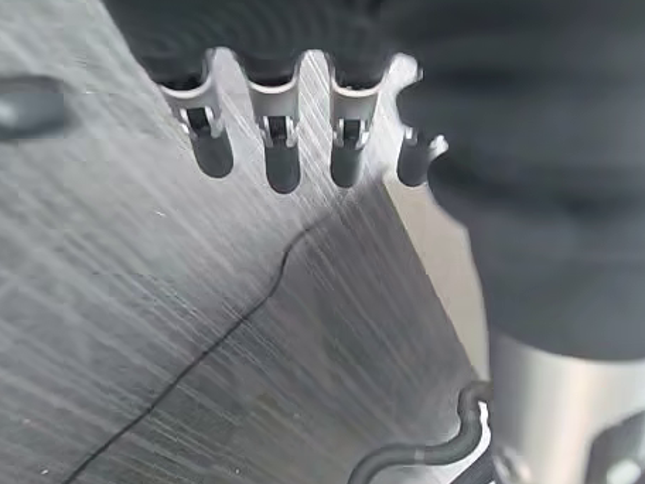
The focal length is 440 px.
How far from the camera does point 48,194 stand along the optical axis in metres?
0.585

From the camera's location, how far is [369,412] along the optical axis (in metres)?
1.077

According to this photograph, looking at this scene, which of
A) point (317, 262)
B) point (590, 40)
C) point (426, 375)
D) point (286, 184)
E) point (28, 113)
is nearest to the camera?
point (590, 40)

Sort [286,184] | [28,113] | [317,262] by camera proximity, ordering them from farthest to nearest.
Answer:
[317,262]
[28,113]
[286,184]

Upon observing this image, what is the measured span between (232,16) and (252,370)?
0.824 m

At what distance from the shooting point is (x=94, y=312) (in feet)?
2.107

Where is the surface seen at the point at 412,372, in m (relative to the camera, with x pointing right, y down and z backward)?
(0.245, 0.355, -1.164)

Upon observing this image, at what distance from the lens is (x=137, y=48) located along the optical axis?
0.271 ft

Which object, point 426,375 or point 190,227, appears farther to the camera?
point 426,375

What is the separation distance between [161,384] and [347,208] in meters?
0.479

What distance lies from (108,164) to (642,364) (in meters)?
0.668

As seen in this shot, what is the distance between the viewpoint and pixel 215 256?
748 millimetres

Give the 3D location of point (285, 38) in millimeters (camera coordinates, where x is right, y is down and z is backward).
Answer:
(-6, -33, -75)

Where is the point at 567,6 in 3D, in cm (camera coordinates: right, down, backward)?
(2.2, -2.1, -4.0)

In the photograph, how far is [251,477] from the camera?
2.876 ft

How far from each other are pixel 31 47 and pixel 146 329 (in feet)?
1.291

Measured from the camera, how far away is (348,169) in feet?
0.578

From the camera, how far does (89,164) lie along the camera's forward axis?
0.607 m

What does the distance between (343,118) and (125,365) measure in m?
0.665

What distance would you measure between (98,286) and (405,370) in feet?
2.582

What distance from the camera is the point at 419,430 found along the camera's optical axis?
1.230 metres

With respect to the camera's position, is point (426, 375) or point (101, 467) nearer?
point (101, 467)

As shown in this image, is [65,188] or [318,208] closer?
[65,188]
